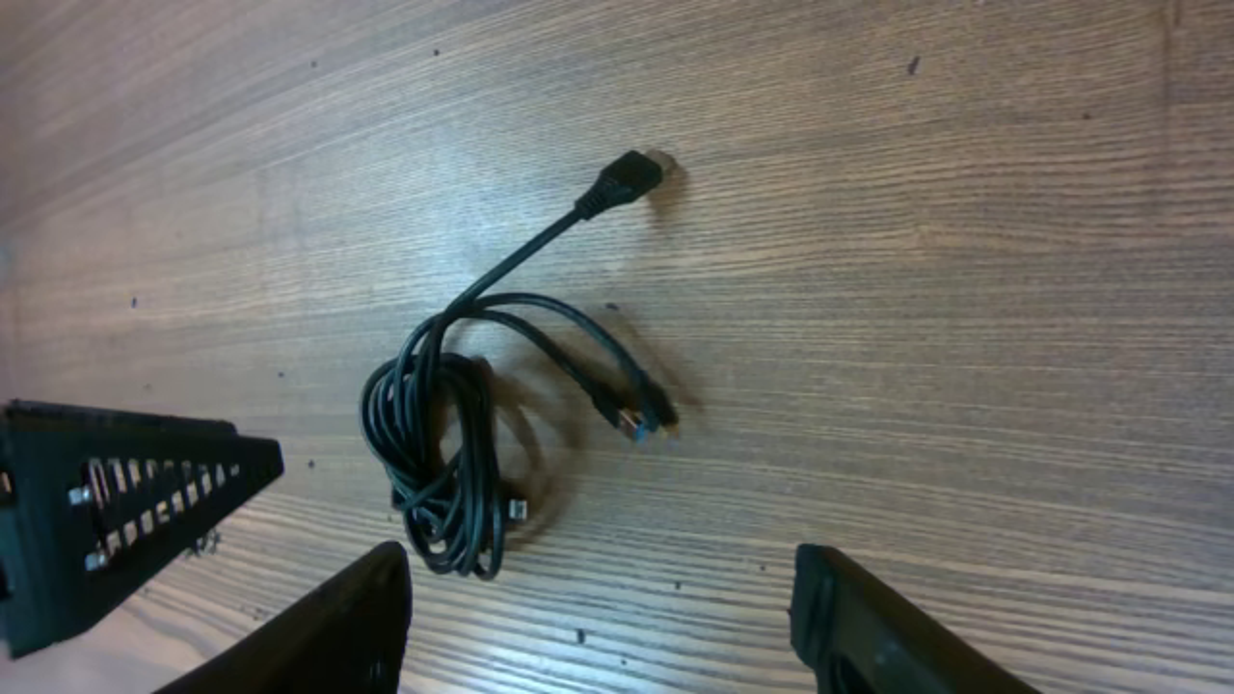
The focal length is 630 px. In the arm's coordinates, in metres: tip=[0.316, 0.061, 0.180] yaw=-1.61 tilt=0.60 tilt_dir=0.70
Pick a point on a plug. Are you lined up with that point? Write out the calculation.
Plug: pixel (641, 170)
Going straight down, the gripper lands at: (798, 427)
Offset right in the picture ≈ -0.073 m
Offset up in the picture ≈ 0.117 m
Picture right, in the arm's axes = (cos(yaw), sin(yaw)) = (cos(-1.61), sin(-1.61)) = (-0.039, -0.999)
Picture up, in the arm's axes = (-sin(yaw), cos(yaw)) = (0.999, -0.039)
Move = offset right · picture right + offset up · picture up = -0.073 · (-0.039, -0.999) + 0.117 · (0.999, -0.039) = (0.120, 0.068) m
Target = tip + move = (0.316, 0.061) + (0.120, 0.068) = (0.436, 0.129) m
Distance to move = √(0.120² + 0.068²) = 0.138 m
Lined up (within 0.02 m)? 0.138 ≥ 0.02, so no
